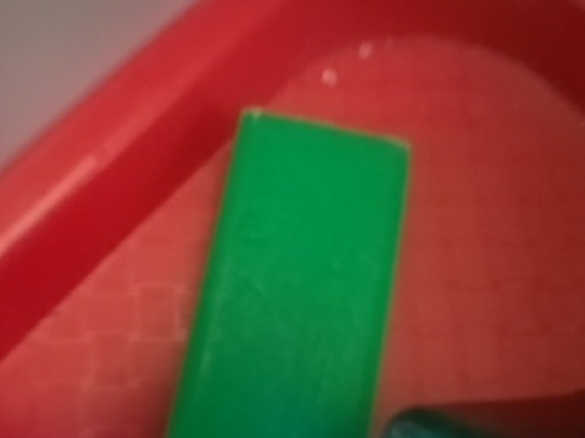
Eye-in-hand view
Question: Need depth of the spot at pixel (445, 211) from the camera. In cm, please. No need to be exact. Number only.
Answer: 12

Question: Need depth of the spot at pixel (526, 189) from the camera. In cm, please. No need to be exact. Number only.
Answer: 13

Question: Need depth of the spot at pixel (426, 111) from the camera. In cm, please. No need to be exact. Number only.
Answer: 13

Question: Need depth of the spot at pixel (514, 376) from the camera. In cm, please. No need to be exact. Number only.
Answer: 11

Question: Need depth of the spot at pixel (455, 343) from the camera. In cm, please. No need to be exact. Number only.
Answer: 11

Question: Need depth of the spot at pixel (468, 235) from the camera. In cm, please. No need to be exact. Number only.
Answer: 12

